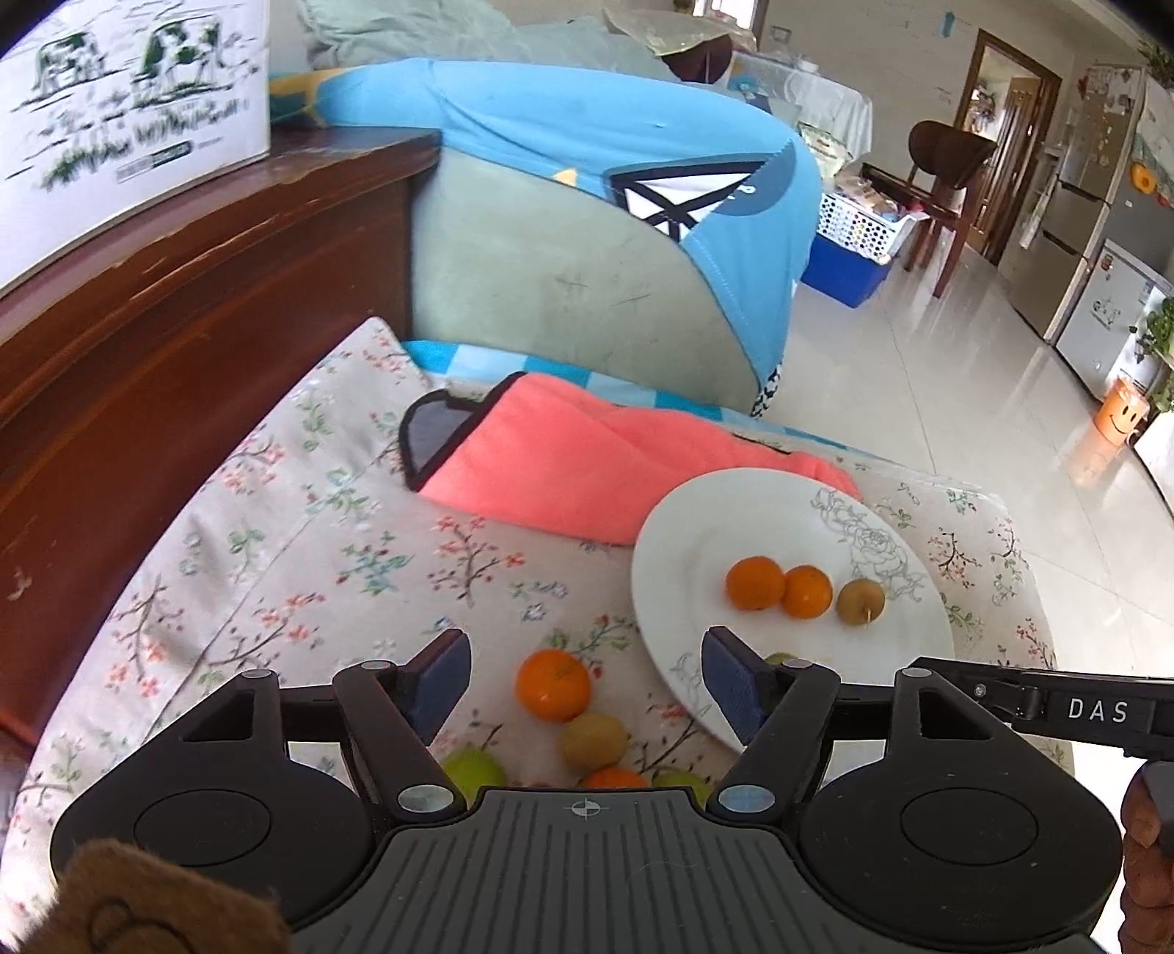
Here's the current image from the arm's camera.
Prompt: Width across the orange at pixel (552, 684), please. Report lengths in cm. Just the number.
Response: 3.3

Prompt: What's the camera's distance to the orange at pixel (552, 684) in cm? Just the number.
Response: 22.3

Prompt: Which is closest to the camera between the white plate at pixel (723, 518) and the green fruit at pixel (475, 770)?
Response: green fruit

